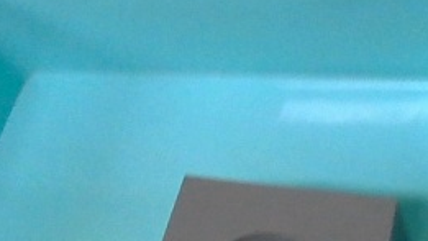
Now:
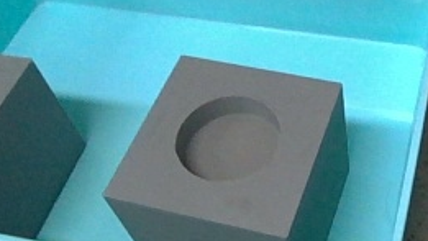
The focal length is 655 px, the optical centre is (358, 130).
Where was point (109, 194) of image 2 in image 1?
out of view
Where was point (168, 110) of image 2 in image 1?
out of view
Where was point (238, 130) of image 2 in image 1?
out of view
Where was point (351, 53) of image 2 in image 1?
[400, 99]
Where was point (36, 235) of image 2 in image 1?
out of view
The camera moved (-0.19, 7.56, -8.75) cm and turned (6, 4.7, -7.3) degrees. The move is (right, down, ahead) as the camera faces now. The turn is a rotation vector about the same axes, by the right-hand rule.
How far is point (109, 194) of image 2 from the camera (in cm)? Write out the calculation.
Same point in image 1: out of view, so can't triangulate
Depth by eye: about 29.6 cm
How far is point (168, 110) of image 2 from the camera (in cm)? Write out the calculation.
Same point in image 1: out of view, so can't triangulate
Depth by eye: about 32.4 cm
